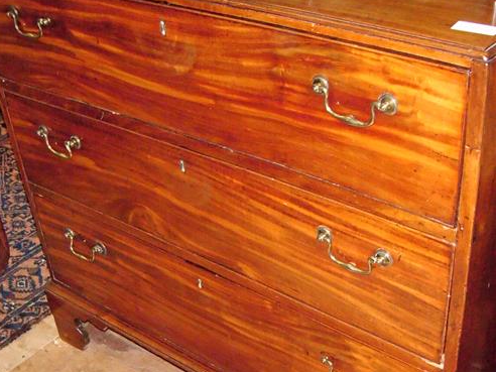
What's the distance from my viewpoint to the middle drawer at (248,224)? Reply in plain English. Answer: 1.99 m.
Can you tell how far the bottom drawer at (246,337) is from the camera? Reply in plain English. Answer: Its depth is about 2.17 m.
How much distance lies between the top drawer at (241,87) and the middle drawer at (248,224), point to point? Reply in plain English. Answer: They're about 0.25 m apart.
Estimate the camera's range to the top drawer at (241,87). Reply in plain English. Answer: Roughly 1.84 m from the viewpoint.
